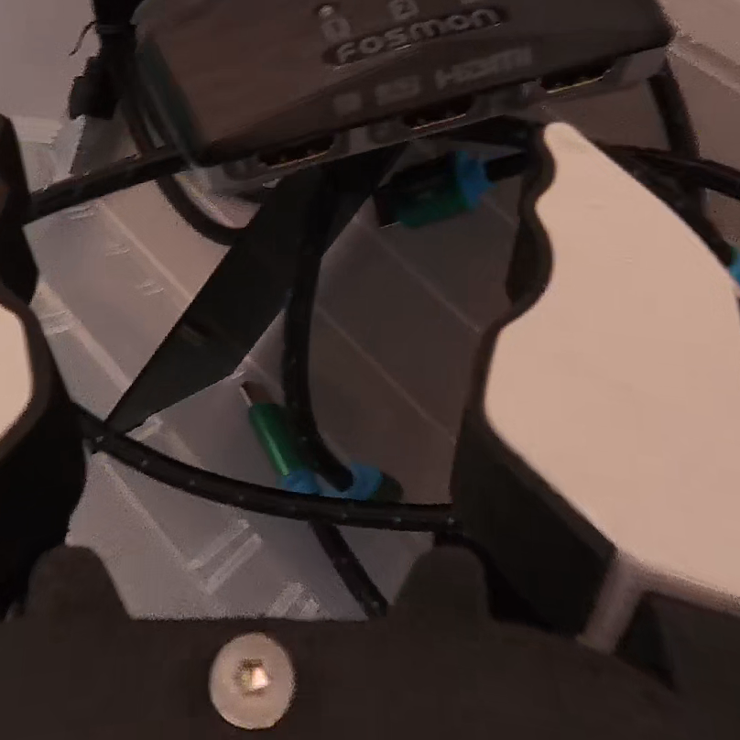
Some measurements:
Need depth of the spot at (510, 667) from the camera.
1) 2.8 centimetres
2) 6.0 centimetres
2)
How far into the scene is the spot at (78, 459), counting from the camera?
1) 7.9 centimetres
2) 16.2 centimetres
1)
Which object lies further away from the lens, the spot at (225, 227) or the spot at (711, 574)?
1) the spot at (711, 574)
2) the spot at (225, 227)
2)
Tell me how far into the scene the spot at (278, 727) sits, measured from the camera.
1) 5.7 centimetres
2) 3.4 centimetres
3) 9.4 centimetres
1)
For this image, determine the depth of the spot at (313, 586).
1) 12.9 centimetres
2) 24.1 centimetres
2)
